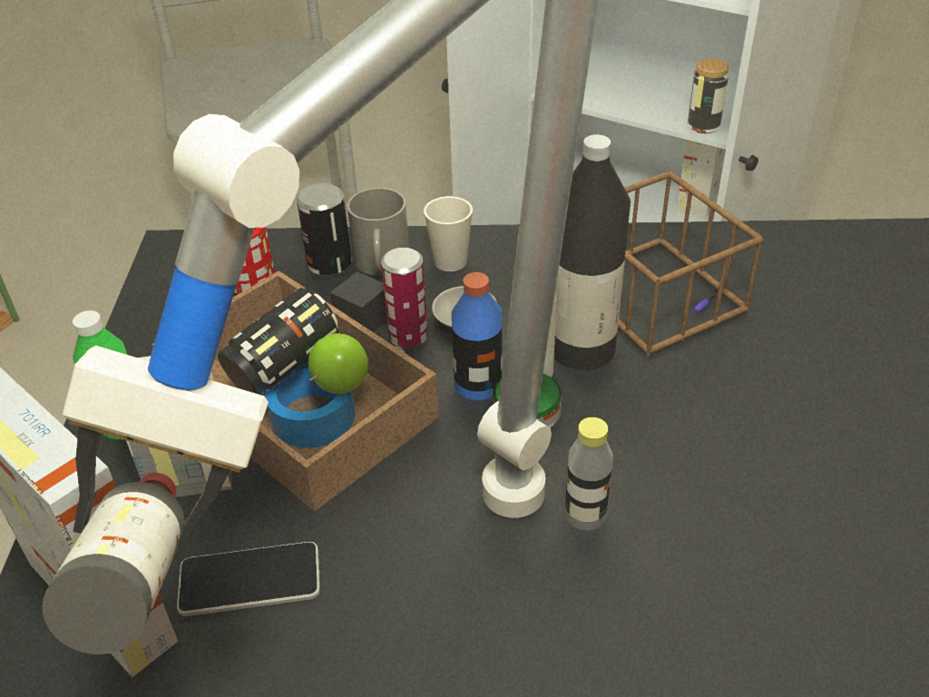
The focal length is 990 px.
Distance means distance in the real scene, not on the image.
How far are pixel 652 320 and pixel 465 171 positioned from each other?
855mm

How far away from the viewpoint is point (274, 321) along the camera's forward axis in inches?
46.23

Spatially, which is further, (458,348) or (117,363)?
(458,348)

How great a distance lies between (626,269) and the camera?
1.446 m

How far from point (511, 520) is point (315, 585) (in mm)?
227

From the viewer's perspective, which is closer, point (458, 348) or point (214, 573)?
point (214, 573)

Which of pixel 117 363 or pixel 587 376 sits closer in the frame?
pixel 117 363

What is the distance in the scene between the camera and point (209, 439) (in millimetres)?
665

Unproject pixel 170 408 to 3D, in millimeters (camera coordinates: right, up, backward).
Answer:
(-194, -40, -656)

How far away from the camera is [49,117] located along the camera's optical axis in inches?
129.54

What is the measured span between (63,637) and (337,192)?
0.867m

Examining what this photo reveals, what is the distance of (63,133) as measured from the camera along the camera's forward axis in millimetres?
3207

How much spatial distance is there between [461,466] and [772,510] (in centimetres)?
35.6

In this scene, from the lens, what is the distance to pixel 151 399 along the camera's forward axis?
0.653m

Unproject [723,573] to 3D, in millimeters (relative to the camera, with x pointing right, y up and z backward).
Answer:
(275, -238, -1053)

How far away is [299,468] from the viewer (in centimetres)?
109.3

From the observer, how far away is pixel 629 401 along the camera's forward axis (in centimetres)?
124.6

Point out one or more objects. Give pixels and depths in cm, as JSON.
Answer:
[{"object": "bottle", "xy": [589, 476], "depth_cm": 103.8}, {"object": "can", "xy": [405, 297], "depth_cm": 126.5}]
